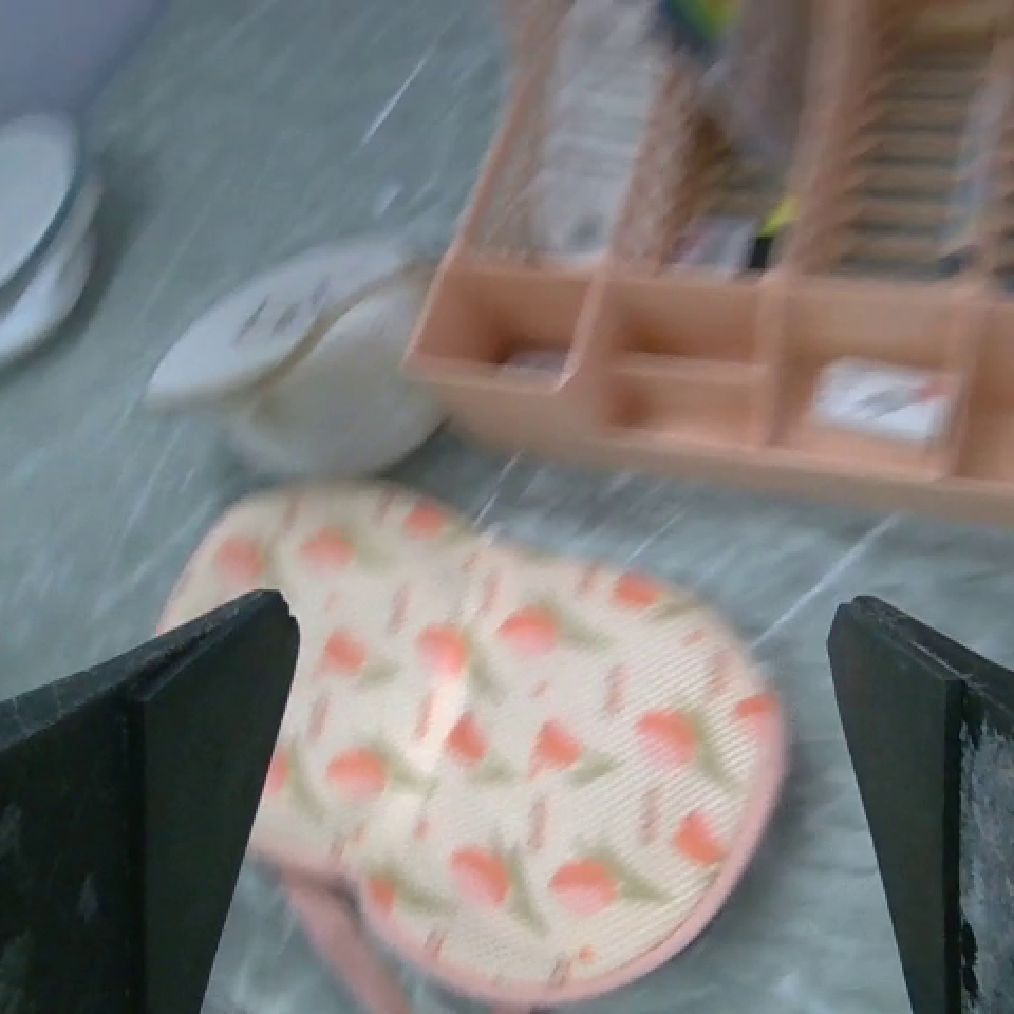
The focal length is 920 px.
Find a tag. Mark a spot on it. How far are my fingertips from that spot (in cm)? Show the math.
Where the fingertips would meet: pixel (560, 618), depth ≈ 14.9 cm
Tag: pixel (886, 402), depth ≈ 41.0 cm
Forward = object depth - fingertip depth = 41.0 - 14.9 = 26.1 cm
Right of the fingertips ≈ 13.6 cm
Down from the fingertips ≈ -6.3 cm
Straight-line distance = sqrt(forward^2 + right^2 + down^2) = sqrt(26.1^2 + 13.6^2 + (-6.3)^2) = 30.1 cm
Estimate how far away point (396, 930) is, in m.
0.371
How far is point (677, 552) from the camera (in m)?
0.453
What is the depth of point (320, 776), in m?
0.424
